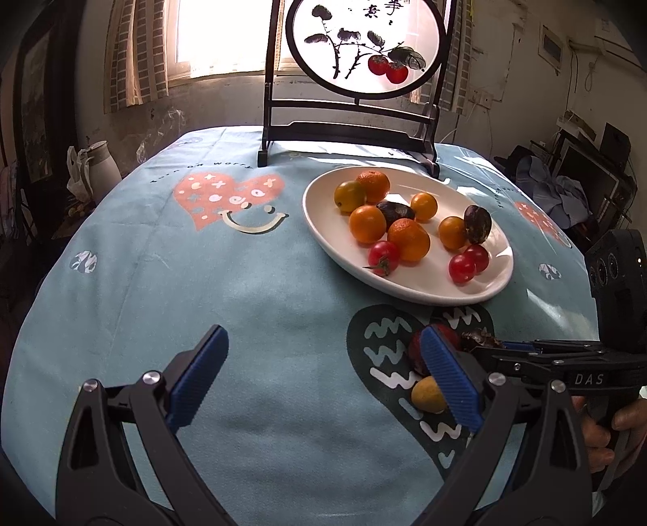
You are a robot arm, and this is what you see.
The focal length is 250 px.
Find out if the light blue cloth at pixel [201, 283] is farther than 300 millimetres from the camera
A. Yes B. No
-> B
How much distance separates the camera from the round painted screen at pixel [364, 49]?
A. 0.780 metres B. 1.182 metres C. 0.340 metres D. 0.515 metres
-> C
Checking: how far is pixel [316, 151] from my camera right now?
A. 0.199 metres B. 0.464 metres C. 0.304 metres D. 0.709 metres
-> B
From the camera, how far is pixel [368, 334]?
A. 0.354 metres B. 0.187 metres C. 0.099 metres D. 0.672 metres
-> B
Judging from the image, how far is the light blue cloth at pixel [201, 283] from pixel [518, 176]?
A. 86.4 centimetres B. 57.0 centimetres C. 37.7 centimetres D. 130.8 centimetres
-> D
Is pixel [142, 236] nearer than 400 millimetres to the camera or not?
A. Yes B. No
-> A
